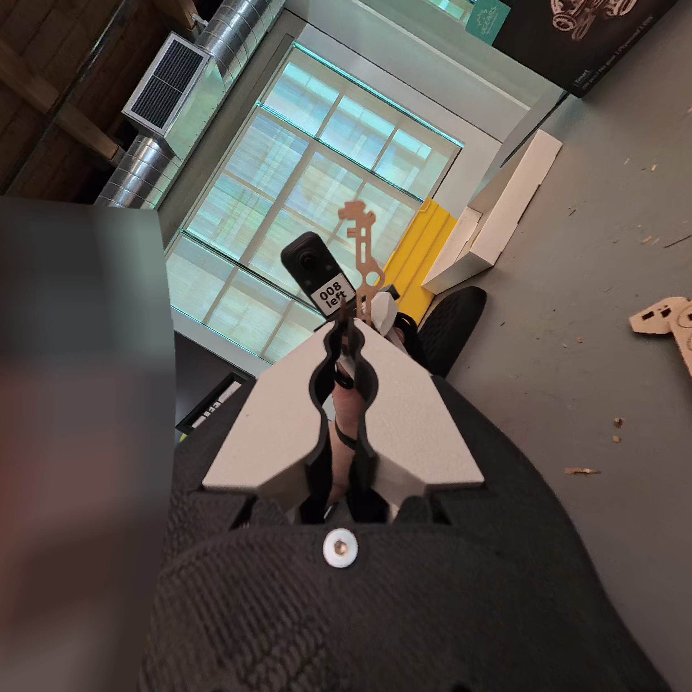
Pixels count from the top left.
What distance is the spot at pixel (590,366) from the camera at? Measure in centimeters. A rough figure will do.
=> About 14 centimeters.
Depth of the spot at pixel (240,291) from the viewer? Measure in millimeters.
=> About 2967 millimeters.
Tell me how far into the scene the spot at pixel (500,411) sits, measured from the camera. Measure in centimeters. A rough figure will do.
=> About 18 centimeters.
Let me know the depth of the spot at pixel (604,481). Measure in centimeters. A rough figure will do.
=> About 11 centimeters.
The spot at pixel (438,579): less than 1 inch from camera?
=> No.
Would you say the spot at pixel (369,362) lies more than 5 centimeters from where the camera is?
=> Yes.
